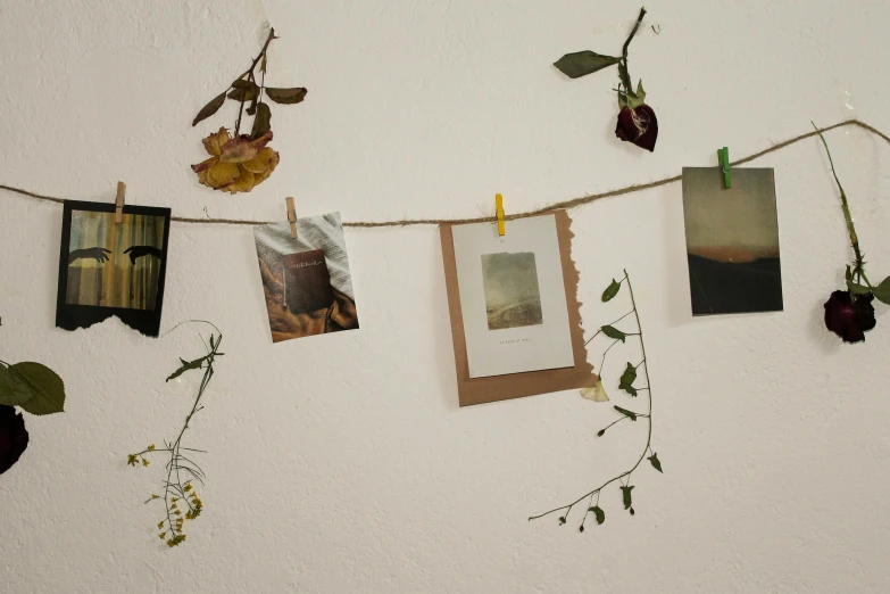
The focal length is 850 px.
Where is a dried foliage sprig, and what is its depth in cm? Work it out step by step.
Pixel: (622, 411)
Opposite edges: (601, 522), (626, 272)
Size in pixels = sqrt((626 - 601)^2 + (522 - 272)^2) = 251 px
Physical size ≈ 23.7 cm
Distance = focal length * physical size / size in pixels = 850 * 23.7 / 251 = 80.3 cm
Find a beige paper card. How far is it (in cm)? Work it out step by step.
Pixel: (516, 315)
Opposite edges: (507, 222), (523, 395)
Size in pixels = sqrt((523 - 507)^2 + (395 - 222)^2) = 174 px
Physical size ≈ 16.3 cm
Distance = focal length * physical size / size in pixels = 850 * 16.3 / 174 = 79.6 cm
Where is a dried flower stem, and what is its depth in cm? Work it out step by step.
Pixel: (601, 431)
Opposite edges: (581, 529), (626, 272)
Size in pixels = sqrt((626 - 581)^2 + (529 - 272)^2) = 261 px
Physical size ≈ 24.7 cm
Distance = focal length * physical size / size in pixels = 850 * 24.7 / 261 = 80.4 cm
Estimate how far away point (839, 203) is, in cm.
82.9
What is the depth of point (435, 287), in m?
0.800
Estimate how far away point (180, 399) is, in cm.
78.9
